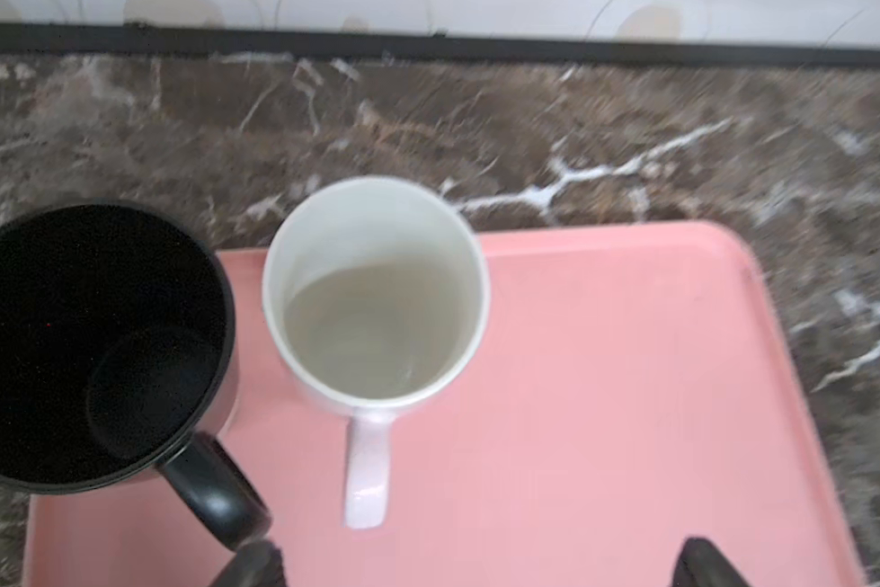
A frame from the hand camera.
Keeping the camera still, which direction would the upright black mug located at [77, 348] have to move to be centred left-to-right in the image? Answer left or right.

right

If the fingertips moved straight toward the pink tray located at [553, 440] and could travel 50 cm, would they fall short of it? Answer yes or no.

No.

Image question: is the pink tray located at [553, 440] up or down from the upright black mug located at [77, 348]?

down

